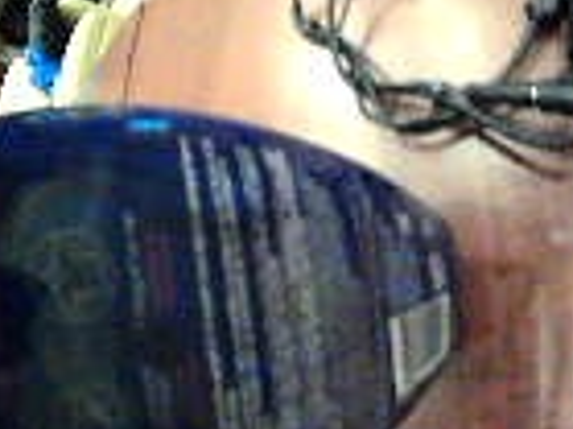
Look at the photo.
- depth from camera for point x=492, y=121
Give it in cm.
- Point x=492, y=121 lies at roughly 10.5 cm from the camera.
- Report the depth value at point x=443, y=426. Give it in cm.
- The range from the camera to point x=443, y=426 is 13.2 cm.
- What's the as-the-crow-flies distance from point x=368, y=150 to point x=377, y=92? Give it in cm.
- The vector from point x=368, y=150 to point x=377, y=92 has a length of 3.2 cm.
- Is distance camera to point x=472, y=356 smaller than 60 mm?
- no
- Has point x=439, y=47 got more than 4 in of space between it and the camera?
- yes
